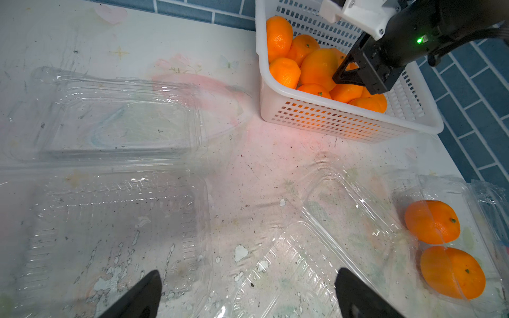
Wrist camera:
Q1. how much sideways and how much vertical for the gripper to target the orange at (451, 270)
A1. Right by 31.7 centimeters, down by 16.9 centimeters.

Q2. How far must the fingertips go to be at the white basket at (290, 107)?
A2. 25.1 centimeters.

Q3. Tool tip moves 6 centimeters along its heading. Still short of the orange at (451, 270) afterwards?
A3. Yep.

